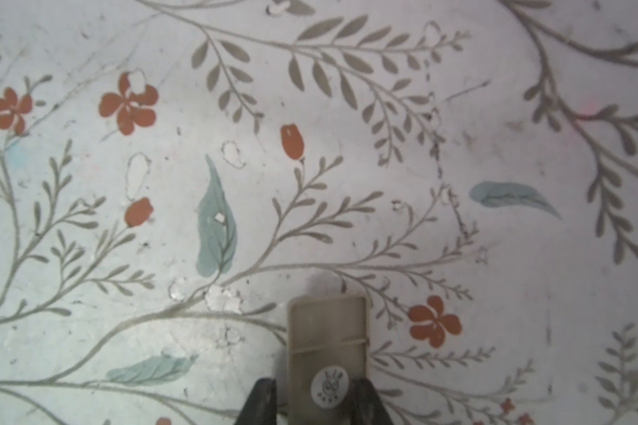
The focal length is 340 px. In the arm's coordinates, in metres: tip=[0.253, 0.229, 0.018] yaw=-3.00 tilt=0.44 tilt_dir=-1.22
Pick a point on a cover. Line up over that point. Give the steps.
Cover: pixel (328, 331)
Where the gripper would land: (309, 398)
Gap right in the image ~ 0.005 m
Gap up in the image ~ 0.018 m
Image right, in the arm's axes = (cos(yaw), sin(yaw)) = (cos(-3.00), sin(-3.00)) = (-0.990, -0.141)
Image up, in the arm's axes = (-sin(yaw), cos(yaw)) = (0.141, -0.990)
Move = gap right * image right + gap up * image up = 0.005 * (-0.990, -0.141) + 0.018 * (0.141, -0.990) = (-0.002, -0.019) m
Target = tip + move = (0.253, 0.229) + (-0.002, -0.019) = (0.251, 0.210) m
Length of the move = sqrt((-0.002)**2 + (-0.019)**2) = 0.019 m
Lined up already (within 0.02 m)? 0.019 < 0.02, so yes
